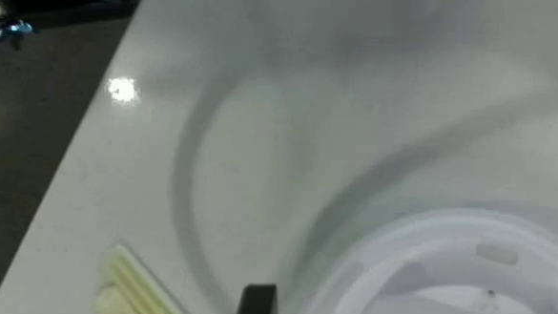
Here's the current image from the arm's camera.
depth to the point at (146,144) (cm) = 20.4
the point at (515,54) depth (cm) = 17.7
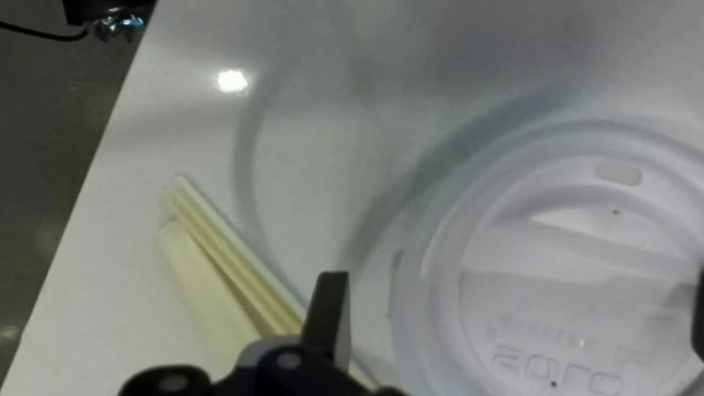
depth to the sticks at (228,260) (cm) = 19.0
the table at (329,2) depth (cm) = 17.1
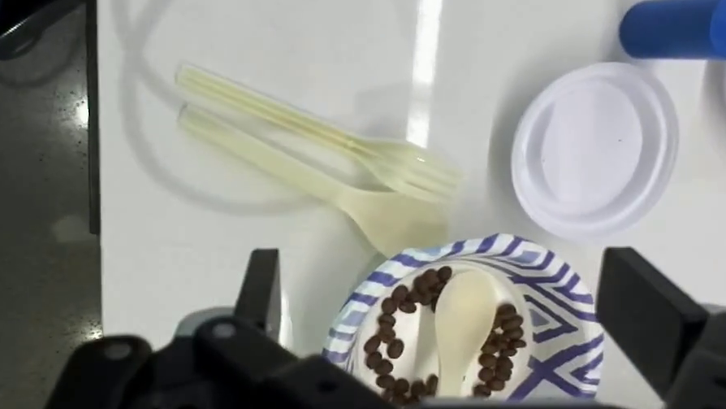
depth to the point at (689,402) (cm) = 9.0
the patterned bowl at (559,318) depth (cm) = 32.0
